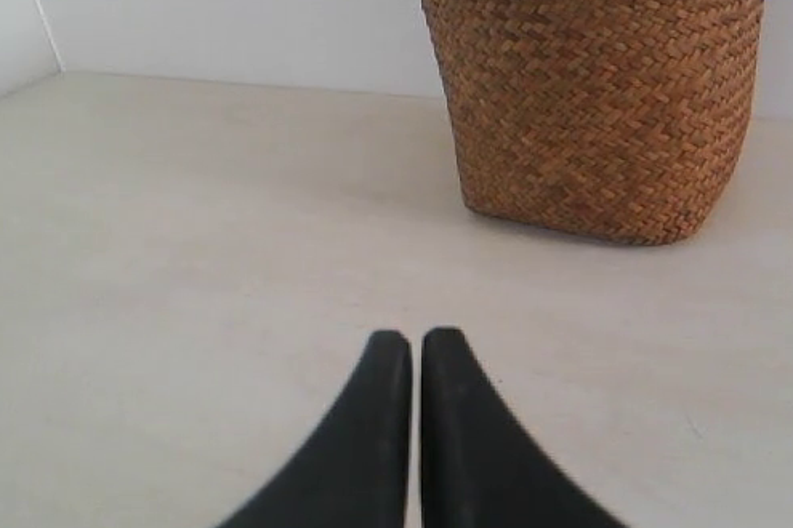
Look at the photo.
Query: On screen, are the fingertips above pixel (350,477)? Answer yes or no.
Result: Yes
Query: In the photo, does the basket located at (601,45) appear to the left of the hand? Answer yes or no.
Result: No
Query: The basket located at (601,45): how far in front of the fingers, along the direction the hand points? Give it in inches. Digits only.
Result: 13.1
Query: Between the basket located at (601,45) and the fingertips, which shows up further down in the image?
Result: The fingertips
